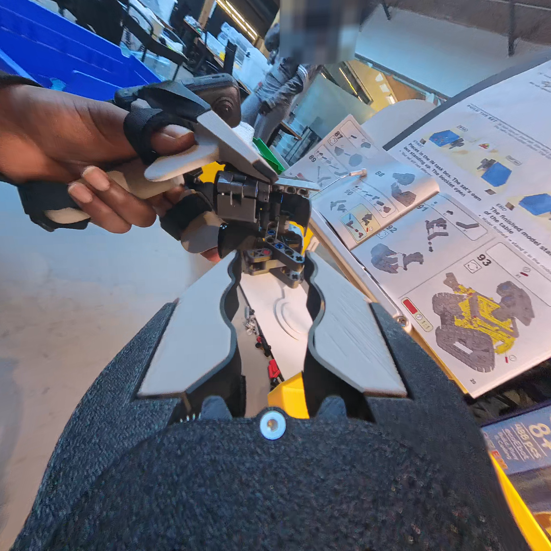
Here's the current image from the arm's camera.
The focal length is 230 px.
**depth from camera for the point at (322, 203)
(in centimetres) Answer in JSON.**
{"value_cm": 32.1}

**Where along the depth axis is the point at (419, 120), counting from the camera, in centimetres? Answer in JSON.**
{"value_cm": 31.9}

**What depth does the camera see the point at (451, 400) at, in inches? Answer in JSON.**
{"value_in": 2.4}

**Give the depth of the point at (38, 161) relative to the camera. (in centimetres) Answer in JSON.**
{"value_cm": 15.6}

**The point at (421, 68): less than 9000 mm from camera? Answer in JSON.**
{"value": true}

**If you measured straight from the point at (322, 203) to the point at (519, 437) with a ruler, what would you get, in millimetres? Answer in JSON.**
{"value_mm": 445}

